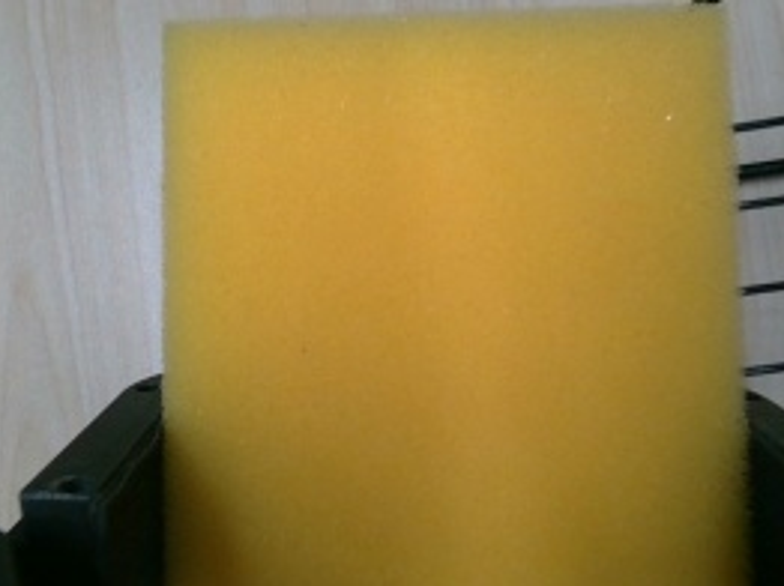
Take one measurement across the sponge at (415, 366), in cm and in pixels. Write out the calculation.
Physical span ≈ 6.1 cm
Edge pixels: (167, 370), (738, 362)
Apparent span = √((738 − 167)² + (370 − 362)²) = 571 px
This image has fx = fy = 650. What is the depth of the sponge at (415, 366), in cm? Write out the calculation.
Depth = focal length × physical span ÷ apparent span = 650 × 6.1 ÷ 571 = 6.9 cm
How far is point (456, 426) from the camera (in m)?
0.066
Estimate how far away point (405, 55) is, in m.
0.067
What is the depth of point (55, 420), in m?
0.184
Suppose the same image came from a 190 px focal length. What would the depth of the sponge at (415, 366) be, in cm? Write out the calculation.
Depth = focal length × physical span ÷ apparent span = 190 × 6.1 ÷ 571 = 2.0 cm
